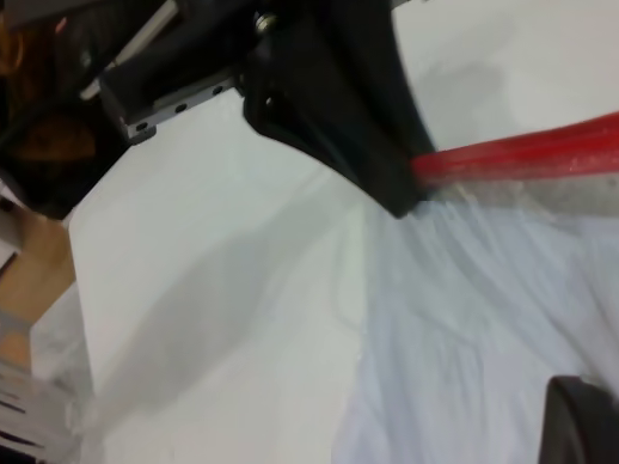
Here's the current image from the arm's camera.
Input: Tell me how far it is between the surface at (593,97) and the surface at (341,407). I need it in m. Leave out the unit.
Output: 0.224
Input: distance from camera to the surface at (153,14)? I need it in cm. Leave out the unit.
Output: 117.6
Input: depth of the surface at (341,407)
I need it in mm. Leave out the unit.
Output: 418
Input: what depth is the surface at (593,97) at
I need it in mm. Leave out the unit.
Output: 402
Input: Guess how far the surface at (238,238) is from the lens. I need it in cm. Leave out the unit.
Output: 57.0
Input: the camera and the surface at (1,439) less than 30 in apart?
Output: nope
